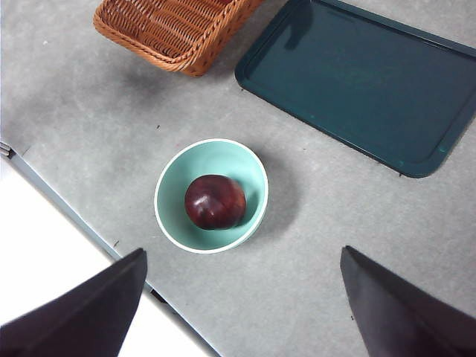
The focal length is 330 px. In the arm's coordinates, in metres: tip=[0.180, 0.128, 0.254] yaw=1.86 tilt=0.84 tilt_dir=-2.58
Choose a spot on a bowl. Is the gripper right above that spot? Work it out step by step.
Bowl: at (224, 158)
Where the gripper would land: (311, 303)
Gap right in the image: about -0.081 m
Gap up in the image: about 0.150 m
Image right, in the arm's axes = (cos(yaw), sin(yaw)) = (cos(1.86), sin(1.86)) = (-0.285, 0.958)
Image up, in the arm's axes = (-sin(yaw), cos(yaw)) = (-0.958, -0.285)
Move = gap right * image right + gap up * image up = -0.081 * (-0.285, 0.958) + 0.150 * (-0.958, -0.285) = (-0.121, -0.120) m
New position = tip + move = (0.180, 0.128) + (-0.121, -0.120) = (0.059, 0.008) m
Distance to move = sqrt((-0.121)^2 + (-0.120)^2) = 0.170 m
Lined up (within 0.02 m)? 0.170 >= 0.02, so no
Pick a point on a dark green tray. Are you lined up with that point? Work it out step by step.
Dark green tray: at (357, 82)
Where the gripper would land: (311, 303)
Gap right in the image: about 0.072 m
Gap up in the image: about 0.237 m
Image right, in the arm's axes = (cos(yaw), sin(yaw)) = (cos(1.86), sin(1.86)) = (-0.285, 0.958)
Image up, in the arm's axes = (-sin(yaw), cos(yaw)) = (-0.958, -0.285)
Move = gap right * image right + gap up * image up = 0.072 * (-0.285, 0.958) + 0.237 * (-0.958, -0.285) = (-0.248, 0.001) m
New position = tip + move = (0.180, 0.128) + (-0.248, 0.001) = (-0.068, 0.129) m
Distance to move = sqrt((-0.248)^2 + 0.001^2) = 0.248 m
Lined up (within 0.02 m)? 0.248 >= 0.02, so no
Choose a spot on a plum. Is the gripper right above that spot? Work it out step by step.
Plum: at (214, 201)
Where the gripper would land: (311, 303)
Gap right in the image: about -0.080 m
Gap up in the image: about 0.089 m
Image right, in the arm's axes = (cos(yaw), sin(yaw)) = (cos(1.86), sin(1.86)) = (-0.285, 0.958)
Image up, in the arm's axes = (-sin(yaw), cos(yaw)) = (-0.958, -0.285)
Move = gap right * image right + gap up * image up = -0.080 * (-0.285, 0.958) + 0.089 * (-0.958, -0.285) = (-0.062, -0.102) m
New position = tip + move = (0.180, 0.128) + (-0.062, -0.102) = (0.118, 0.026) m
Distance to move = sqrt((-0.062)^2 + (-0.102)^2) = 0.119 m
Lined up (within 0.02 m)? 0.119 >= 0.02, so no
